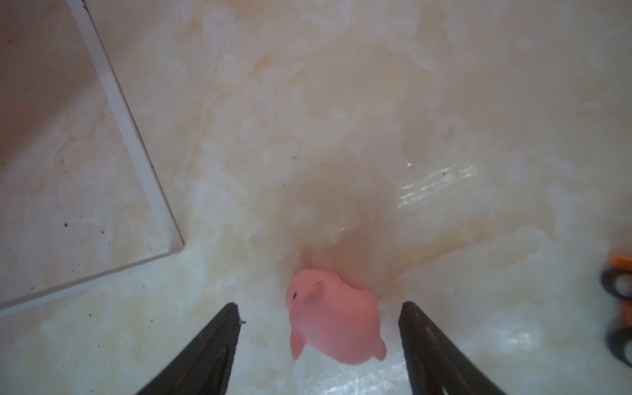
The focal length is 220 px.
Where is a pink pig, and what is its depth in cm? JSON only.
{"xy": [334, 314], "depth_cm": 9.4}
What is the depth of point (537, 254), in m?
0.10
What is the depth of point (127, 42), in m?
0.16
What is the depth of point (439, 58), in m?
0.11
